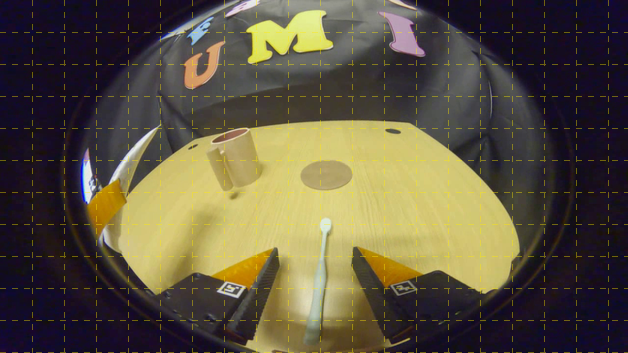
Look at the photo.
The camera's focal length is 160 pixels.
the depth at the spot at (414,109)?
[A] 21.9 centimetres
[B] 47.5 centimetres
[B]
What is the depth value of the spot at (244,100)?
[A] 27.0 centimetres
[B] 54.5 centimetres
[B]
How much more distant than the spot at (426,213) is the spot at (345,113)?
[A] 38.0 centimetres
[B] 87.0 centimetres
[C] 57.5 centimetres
[A]
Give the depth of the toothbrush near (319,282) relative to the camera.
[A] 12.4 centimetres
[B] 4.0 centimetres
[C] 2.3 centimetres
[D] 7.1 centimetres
[A]
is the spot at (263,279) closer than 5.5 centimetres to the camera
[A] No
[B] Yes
[A]
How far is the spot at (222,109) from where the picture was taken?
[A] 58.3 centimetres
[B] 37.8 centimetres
[A]
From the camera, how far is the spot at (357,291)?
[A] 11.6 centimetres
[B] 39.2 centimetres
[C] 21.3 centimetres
[A]
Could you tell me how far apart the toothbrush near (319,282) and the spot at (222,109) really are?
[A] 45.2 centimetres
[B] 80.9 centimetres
[B]
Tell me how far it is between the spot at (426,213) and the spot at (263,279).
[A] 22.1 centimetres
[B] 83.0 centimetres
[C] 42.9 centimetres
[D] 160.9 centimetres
[A]
